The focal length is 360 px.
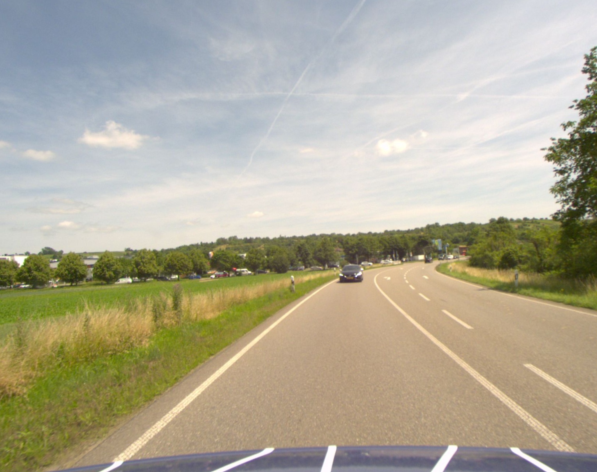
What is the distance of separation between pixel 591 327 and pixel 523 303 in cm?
472

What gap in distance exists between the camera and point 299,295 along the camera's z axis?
57.0ft

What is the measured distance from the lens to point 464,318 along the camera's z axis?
9458mm

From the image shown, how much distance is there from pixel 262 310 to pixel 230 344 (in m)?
5.19

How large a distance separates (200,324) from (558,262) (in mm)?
31594

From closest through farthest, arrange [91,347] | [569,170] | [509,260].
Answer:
[91,347] < [569,170] < [509,260]

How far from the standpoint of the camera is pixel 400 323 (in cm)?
914

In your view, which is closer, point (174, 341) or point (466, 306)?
point (174, 341)

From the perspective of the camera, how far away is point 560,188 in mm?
20265

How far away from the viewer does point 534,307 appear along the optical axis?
1093 cm

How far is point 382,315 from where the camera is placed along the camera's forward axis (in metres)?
10.7

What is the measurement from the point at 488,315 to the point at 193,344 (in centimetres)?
800

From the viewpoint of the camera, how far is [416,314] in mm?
10705

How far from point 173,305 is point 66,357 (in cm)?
334

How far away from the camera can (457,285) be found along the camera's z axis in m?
21.4

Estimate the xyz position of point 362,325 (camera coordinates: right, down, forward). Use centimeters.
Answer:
(176, 242, 924)

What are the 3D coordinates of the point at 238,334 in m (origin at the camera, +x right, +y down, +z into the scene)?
(-1.41, 2.40, 8.65)

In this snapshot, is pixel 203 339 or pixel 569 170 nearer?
pixel 203 339

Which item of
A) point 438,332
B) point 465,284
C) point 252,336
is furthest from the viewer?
point 465,284

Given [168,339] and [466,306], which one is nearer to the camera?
[168,339]

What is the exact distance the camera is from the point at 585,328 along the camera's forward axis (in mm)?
7465

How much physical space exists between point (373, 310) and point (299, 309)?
2.84 m

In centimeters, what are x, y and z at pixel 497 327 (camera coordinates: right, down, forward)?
(494, 225, 816)
